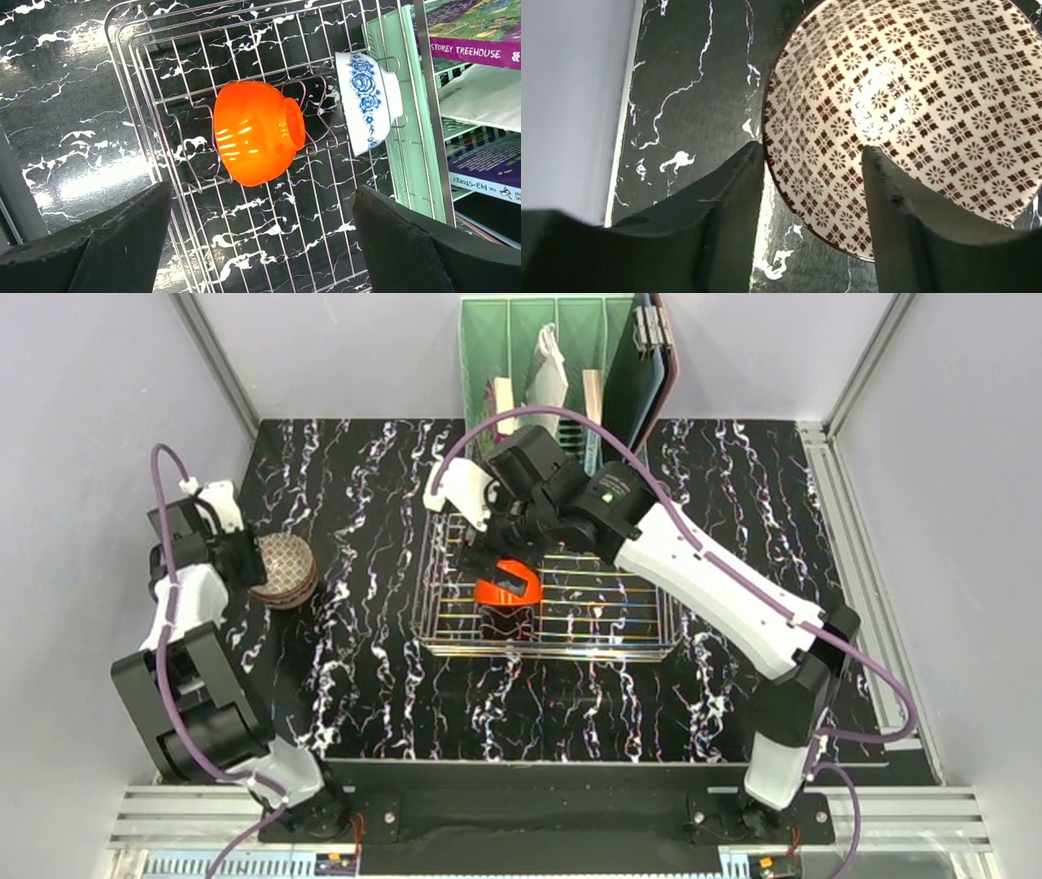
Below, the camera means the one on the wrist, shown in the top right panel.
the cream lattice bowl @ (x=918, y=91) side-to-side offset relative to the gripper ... 5.4 centimetres to the right
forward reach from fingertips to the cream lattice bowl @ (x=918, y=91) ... 5.8 centimetres
